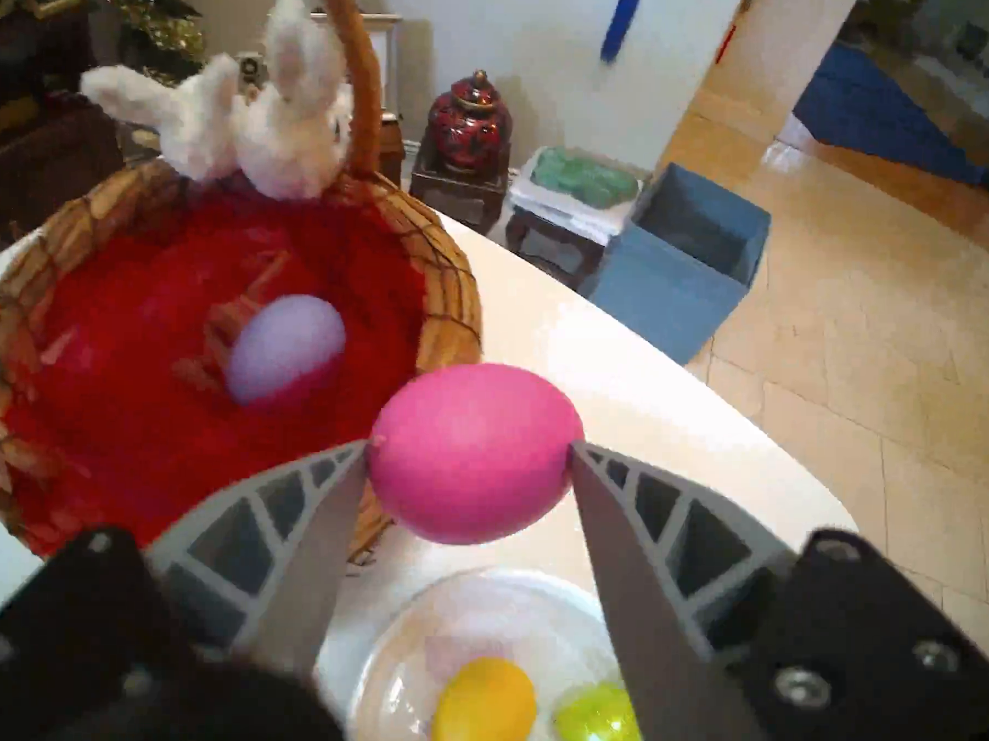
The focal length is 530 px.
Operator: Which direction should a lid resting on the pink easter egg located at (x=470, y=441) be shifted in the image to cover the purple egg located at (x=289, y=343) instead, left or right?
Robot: left
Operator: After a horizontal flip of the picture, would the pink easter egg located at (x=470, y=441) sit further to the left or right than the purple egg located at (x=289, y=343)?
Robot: left
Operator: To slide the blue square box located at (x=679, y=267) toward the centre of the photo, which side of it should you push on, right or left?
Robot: right
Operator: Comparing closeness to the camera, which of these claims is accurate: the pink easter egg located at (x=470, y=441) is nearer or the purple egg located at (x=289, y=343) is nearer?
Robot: the pink easter egg is nearer
